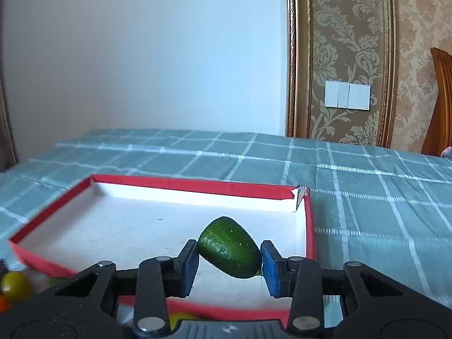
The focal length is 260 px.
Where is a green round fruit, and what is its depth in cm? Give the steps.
Position in the image: (224, 243)
Opposite edges: (218, 268), (246, 232)
Apparent size = √((246 − 218)² + (268 − 232)²) = 46 px
True size ≈ 2.3 cm
Distance = focal length × true size ÷ apparent size = 260 × 2.3 ÷ 46 = 13.0 cm
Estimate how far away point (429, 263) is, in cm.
22.7
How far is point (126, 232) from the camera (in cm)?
29.7
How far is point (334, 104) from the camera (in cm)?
81.0
